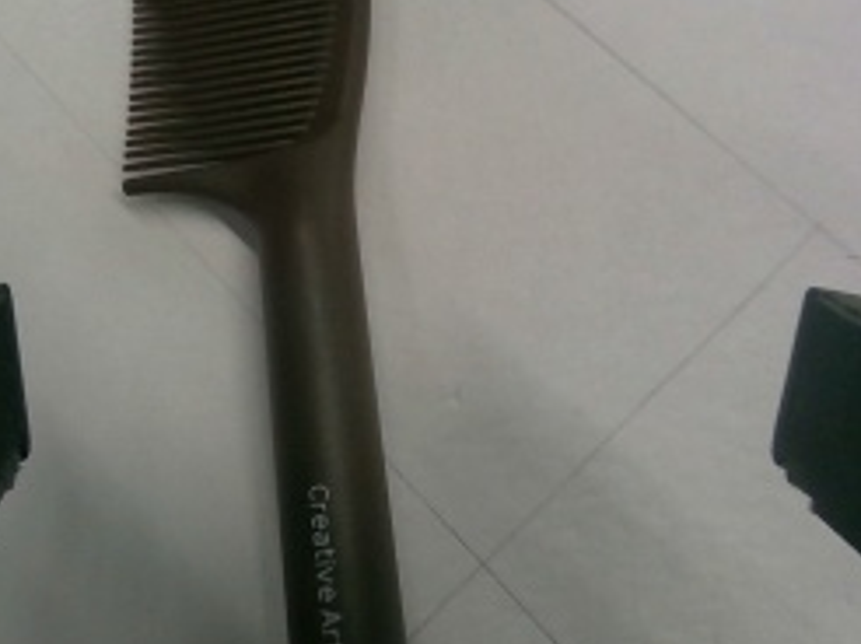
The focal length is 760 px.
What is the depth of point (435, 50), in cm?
16.2
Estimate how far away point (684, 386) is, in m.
0.142
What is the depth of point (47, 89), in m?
0.164
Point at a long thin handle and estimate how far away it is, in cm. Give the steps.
Position in the image: (348, 631)
Edge pixels: (277, 455), (378, 443)
Apparent size = sqrt((378 - 277)^2 + (455 - 443)^2) = 102 px
True size ≈ 1.7 cm
Distance = focal length * true size / apparent size = 760 * 1.7 / 102 = 12.7 cm
